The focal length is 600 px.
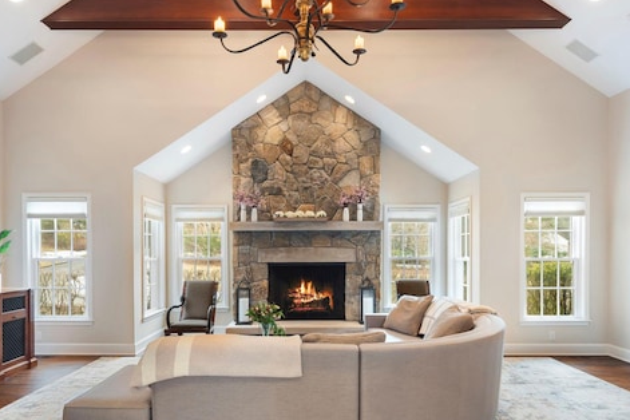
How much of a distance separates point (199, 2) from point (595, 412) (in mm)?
5569

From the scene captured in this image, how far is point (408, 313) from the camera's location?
6.58 m

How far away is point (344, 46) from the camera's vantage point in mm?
7386

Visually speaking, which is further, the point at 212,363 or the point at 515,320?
the point at 515,320

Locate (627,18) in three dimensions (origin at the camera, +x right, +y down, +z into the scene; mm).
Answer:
(3054, -1874, 5767)

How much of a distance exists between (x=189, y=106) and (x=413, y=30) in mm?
2908

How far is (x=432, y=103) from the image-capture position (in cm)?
742

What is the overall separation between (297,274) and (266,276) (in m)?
0.49

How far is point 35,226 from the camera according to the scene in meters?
7.58

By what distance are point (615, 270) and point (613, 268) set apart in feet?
0.18

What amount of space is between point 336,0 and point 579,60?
2.97m

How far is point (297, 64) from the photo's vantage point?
25.7 feet

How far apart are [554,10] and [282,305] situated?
5491 millimetres

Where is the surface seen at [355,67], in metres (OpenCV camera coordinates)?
(0.50, -1.77, 7.34)

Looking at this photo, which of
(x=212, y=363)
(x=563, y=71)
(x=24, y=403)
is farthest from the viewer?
(x=563, y=71)

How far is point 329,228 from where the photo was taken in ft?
28.2

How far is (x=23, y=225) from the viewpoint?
7446mm

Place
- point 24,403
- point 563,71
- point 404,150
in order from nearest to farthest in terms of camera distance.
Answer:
point 24,403 → point 563,71 → point 404,150

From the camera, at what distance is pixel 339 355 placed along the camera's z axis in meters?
3.65

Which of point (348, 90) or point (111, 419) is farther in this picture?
point (348, 90)

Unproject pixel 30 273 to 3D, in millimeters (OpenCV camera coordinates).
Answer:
(-3618, 803, 7586)

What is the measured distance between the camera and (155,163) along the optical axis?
785 cm

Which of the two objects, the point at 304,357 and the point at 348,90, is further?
the point at 348,90
